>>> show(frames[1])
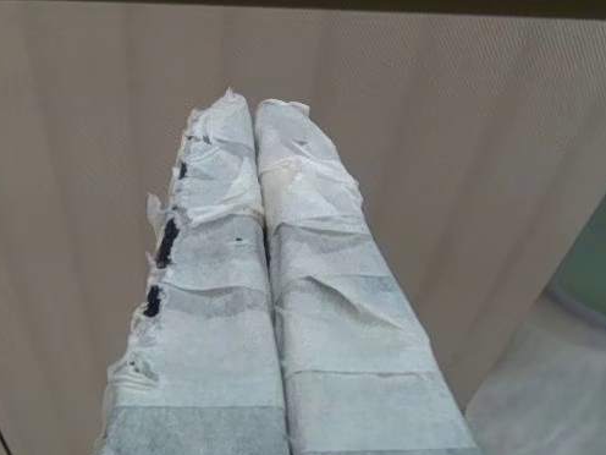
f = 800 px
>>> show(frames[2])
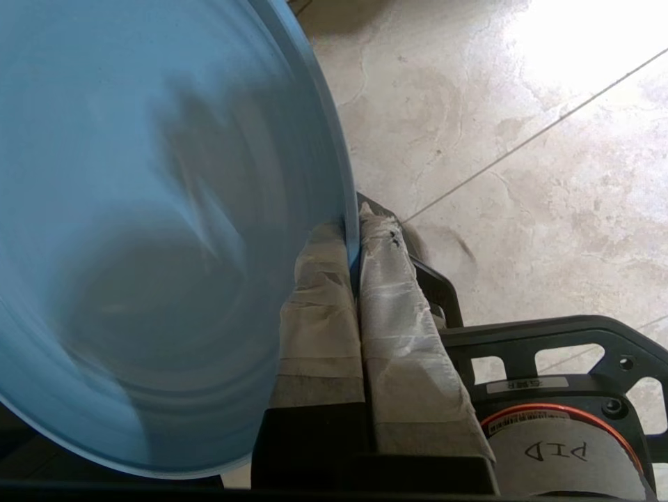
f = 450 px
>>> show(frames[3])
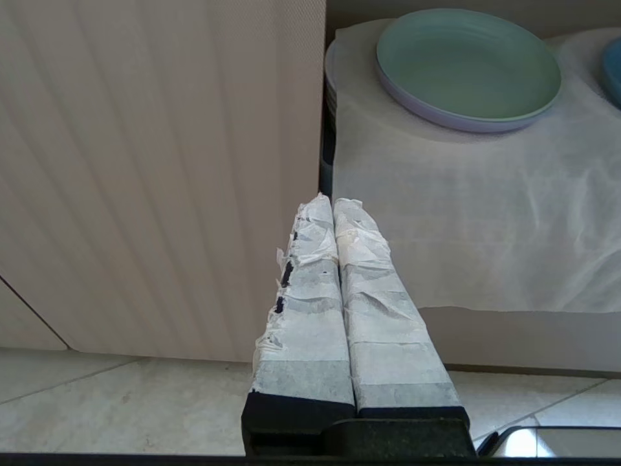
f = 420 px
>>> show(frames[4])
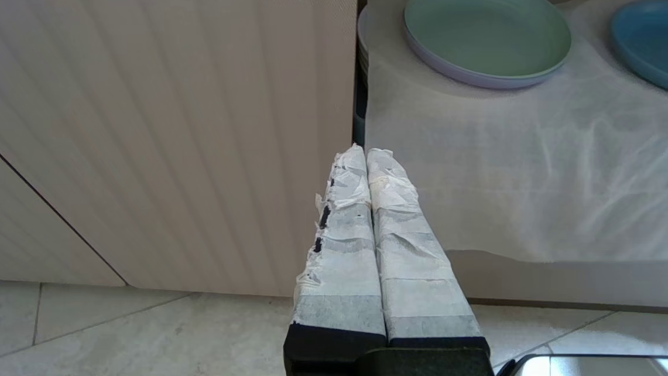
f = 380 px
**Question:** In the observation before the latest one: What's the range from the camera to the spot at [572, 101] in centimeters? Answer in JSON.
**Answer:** {"estimate_cm": 45.3}

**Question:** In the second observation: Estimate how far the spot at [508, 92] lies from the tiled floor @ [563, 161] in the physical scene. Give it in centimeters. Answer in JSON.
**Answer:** {"estimate_cm": 12.1}

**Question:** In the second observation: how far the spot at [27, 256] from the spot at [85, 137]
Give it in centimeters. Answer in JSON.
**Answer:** {"estimate_cm": 5.6}

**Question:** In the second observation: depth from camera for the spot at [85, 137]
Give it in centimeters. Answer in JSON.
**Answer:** {"estimate_cm": 16.1}

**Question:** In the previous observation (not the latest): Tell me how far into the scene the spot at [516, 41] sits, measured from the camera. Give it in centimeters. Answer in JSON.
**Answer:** {"estimate_cm": 49.6}

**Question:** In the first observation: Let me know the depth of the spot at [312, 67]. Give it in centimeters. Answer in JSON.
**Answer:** {"estimate_cm": 35.9}

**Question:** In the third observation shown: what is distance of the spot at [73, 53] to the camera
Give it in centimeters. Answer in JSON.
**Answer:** {"estimate_cm": 28.1}

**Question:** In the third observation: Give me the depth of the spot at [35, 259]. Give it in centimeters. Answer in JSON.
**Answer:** {"estimate_cm": 47.4}

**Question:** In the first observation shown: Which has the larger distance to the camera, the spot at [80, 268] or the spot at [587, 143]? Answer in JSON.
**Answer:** {"estimate": "spot at [80, 268]"}

